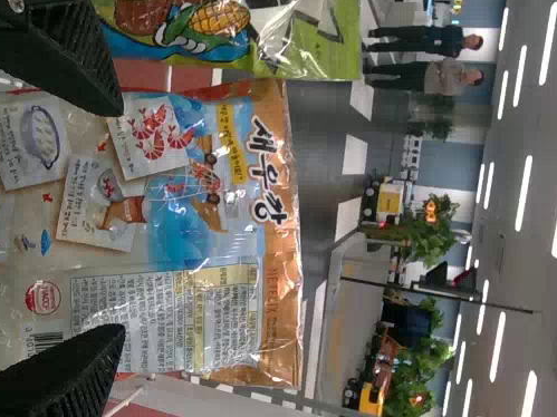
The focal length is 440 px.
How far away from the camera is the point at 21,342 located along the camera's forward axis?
7.88 inches

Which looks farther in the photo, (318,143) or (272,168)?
(318,143)

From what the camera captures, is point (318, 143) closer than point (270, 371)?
No

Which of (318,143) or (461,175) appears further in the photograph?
(461,175)

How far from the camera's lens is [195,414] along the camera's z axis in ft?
0.865

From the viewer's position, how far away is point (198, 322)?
0.215 metres

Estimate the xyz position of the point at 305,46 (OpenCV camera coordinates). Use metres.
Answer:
(0.014, -0.083, 0.227)

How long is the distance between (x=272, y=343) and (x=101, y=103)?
0.142 m

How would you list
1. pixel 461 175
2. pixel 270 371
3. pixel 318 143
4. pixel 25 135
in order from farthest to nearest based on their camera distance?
pixel 461 175, pixel 318 143, pixel 270 371, pixel 25 135

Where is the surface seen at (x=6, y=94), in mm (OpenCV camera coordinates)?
(-120, -51, 200)

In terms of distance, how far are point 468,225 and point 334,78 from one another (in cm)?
807.9

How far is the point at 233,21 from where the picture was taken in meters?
0.207

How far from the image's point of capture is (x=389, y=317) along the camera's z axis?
28.969 ft

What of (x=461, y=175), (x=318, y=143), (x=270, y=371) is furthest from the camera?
(x=461, y=175)

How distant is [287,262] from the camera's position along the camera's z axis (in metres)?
0.223

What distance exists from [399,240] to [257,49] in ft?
24.989

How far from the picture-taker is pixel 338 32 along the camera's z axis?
0.235m

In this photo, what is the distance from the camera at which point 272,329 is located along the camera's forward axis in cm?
22.4

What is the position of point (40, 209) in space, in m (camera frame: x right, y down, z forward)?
(-0.104, 0.000, 0.197)

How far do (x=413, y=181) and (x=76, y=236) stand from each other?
7957mm

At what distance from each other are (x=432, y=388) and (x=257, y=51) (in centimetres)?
912.3

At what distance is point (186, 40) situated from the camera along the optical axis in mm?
209

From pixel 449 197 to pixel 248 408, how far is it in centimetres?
794.1
